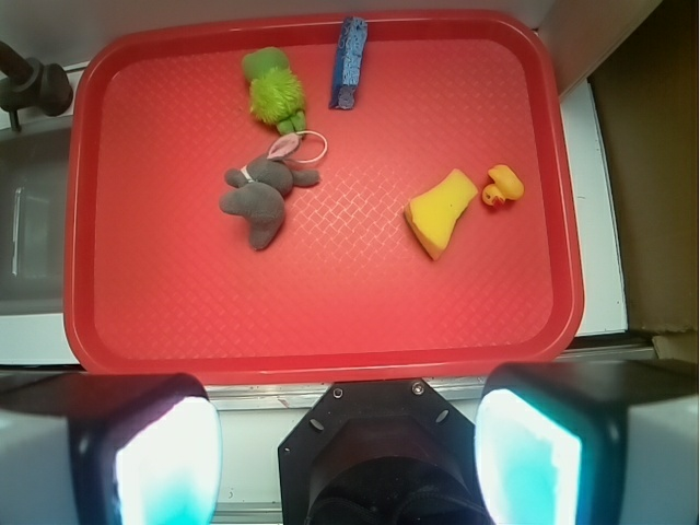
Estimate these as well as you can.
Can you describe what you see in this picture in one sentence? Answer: A red tray holds a grey plush toy, a fuzzy green toy, a blue stick-shaped item, a yellow sponge-like piece and a small yellow duck, with two dark gripper fingers glowing at the bottom of the view.
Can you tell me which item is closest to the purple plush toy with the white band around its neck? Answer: The plush toy with the white band is grey, not purple, and the fuzzy green toy is closest to it.
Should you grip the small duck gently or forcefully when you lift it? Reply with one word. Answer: Gently
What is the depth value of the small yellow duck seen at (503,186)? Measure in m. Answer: 0.271
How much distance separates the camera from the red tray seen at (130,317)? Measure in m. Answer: 0.292
